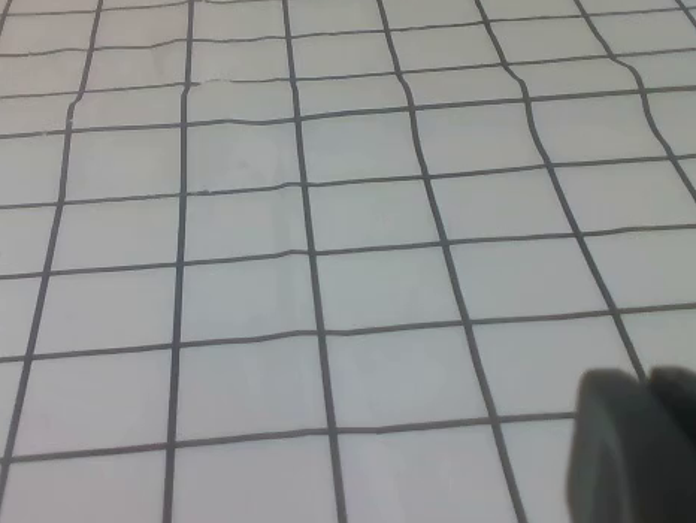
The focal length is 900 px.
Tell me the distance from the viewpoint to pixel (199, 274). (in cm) Somewhere near 31.8 centimeters.
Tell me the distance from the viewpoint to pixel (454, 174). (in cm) Somewhere near 36.0 centimeters.
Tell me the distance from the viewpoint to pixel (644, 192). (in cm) Somewhere near 35.1 centimeters.
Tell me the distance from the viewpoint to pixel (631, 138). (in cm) Somewhere near 37.6 centimeters.
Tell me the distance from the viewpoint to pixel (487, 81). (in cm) Somewhere near 41.0 centimeters.
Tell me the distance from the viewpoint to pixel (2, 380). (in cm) Somewhere near 28.3 centimeters.
